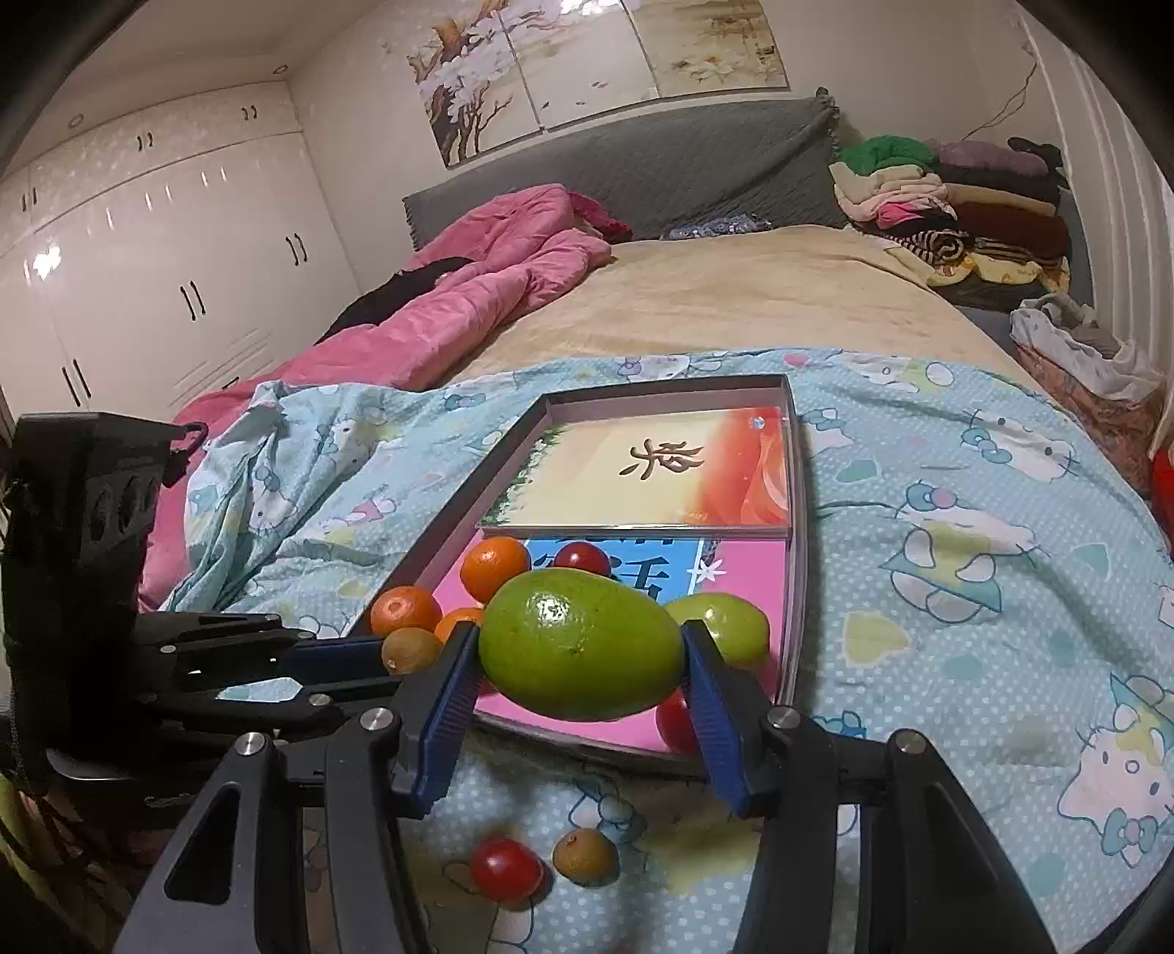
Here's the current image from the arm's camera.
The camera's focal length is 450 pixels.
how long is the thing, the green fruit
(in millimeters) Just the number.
51
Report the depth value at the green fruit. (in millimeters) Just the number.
96
